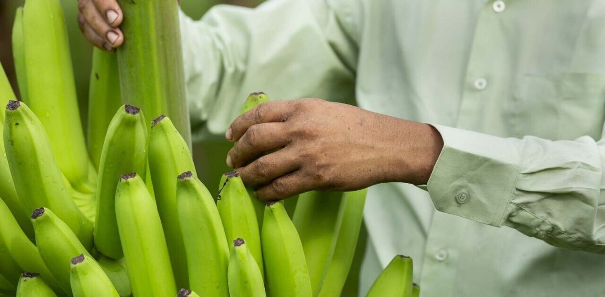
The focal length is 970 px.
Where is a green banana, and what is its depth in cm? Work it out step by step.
Pixel: (165, 189)
Edge pixels: (162, 115), (181, 286)
Size in pixels = √((181 − 162)² + (286 − 115)²) = 172 px
Physical size ≈ 14.5 cm
Depth = focal length × physical size / size in pixels = 970 × 14.5 / 172 = 81.8 cm
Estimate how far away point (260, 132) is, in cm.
86.6
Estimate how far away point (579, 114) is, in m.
1.122
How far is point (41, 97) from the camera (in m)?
0.941
